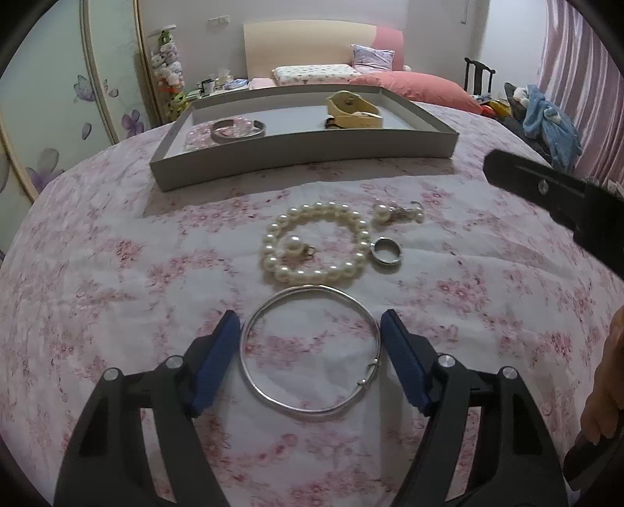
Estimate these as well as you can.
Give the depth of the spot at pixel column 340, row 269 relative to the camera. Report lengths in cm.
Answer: 13.6 centimeters.
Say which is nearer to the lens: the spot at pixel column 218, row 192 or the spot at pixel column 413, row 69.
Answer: The spot at pixel column 218, row 192.
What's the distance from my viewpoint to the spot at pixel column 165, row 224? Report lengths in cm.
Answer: 16.7 centimeters.
